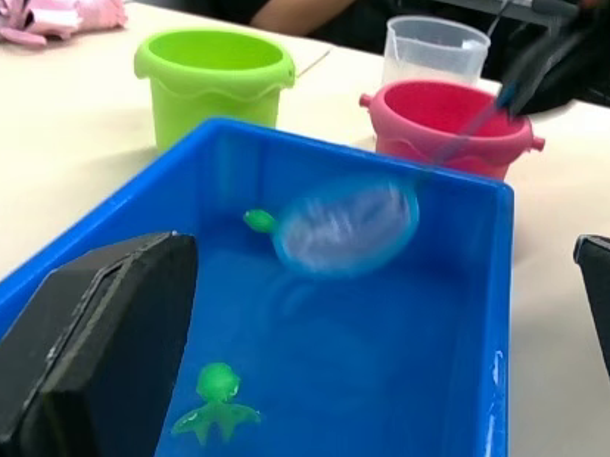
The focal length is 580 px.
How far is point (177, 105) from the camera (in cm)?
41.0
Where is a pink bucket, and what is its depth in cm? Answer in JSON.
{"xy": [420, 111], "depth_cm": 45.8}
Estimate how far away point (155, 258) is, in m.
0.08
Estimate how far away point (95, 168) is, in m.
0.45
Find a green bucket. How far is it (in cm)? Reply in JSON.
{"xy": [207, 74], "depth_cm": 39.1}
